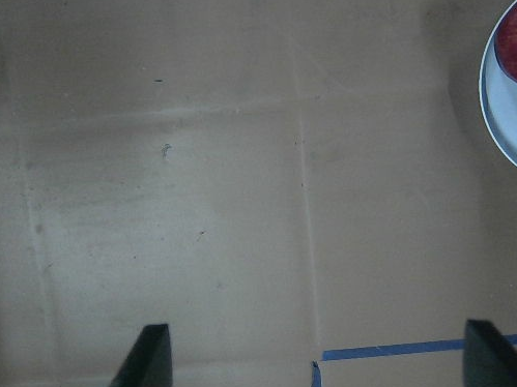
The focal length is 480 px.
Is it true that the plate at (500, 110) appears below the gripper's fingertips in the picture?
no
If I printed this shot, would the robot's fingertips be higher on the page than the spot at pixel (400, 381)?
yes
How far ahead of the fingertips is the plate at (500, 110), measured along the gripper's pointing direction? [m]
0.262
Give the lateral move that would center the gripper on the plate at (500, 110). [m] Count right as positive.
0.176
